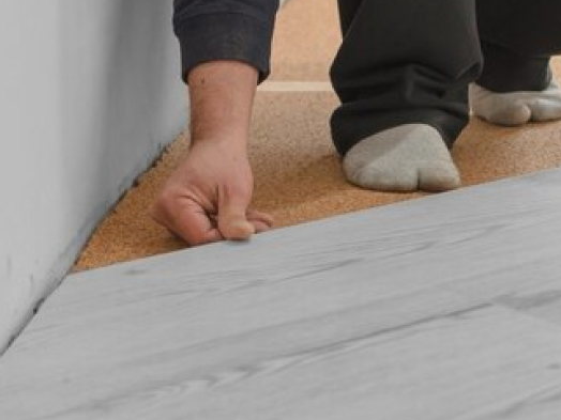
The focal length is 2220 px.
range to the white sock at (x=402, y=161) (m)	2.10
